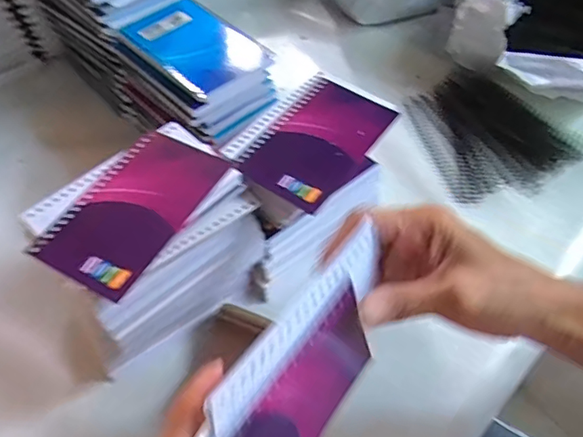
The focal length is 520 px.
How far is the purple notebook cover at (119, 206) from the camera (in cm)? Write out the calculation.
Edge pixels: (191, 145), (69, 278)
Physical size ≈ 12.5 cm
Apparent size = sqrt((191 - 69)^2 + (278 - 145)^2) = 180 px
Distance from the camera = focal length * physical size / apparent size = 520 * 12.5 / 180 = 36.1 cm
